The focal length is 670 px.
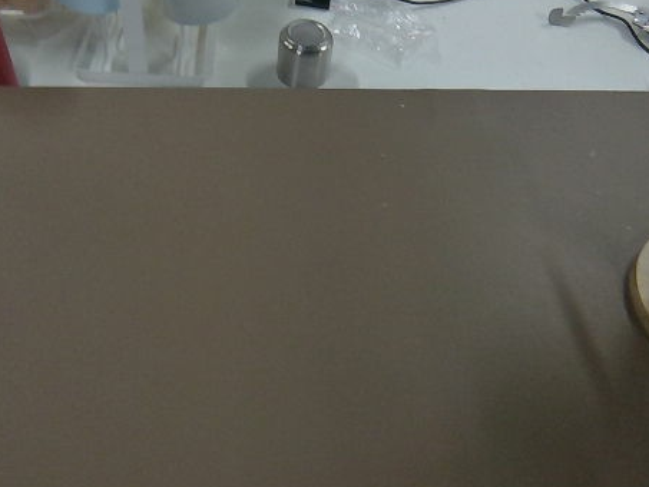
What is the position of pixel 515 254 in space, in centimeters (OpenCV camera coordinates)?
(13.7, 0.8, 48.4)

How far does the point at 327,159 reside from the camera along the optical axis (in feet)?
1.696

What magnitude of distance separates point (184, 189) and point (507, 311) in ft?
0.802

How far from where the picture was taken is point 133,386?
395mm

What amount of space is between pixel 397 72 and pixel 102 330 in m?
0.464

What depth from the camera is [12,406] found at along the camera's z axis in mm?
380

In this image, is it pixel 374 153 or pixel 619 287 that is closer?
pixel 619 287

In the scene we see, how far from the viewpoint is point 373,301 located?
448 millimetres

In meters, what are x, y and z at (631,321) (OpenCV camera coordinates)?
(0.211, 0.054, 0.462)

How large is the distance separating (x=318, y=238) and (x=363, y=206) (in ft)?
0.149

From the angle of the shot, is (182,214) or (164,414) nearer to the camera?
(164,414)

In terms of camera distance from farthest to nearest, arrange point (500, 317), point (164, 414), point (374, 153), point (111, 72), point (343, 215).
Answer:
point (111, 72)
point (374, 153)
point (343, 215)
point (500, 317)
point (164, 414)

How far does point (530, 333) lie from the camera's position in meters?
0.448

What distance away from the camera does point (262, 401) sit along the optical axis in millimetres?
399

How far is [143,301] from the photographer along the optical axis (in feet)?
1.406

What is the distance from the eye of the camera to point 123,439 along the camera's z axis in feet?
1.237

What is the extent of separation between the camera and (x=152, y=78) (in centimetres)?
67.8

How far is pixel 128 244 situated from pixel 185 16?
0.916ft

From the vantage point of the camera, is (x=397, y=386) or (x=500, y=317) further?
(x=500, y=317)

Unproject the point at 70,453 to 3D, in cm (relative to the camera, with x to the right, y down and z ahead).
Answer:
(-14.1, 11.7, 36.9)

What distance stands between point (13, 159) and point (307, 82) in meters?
0.319

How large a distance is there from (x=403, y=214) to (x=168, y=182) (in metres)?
0.175

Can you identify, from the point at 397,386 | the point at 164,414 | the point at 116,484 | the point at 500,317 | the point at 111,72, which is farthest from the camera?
the point at 111,72
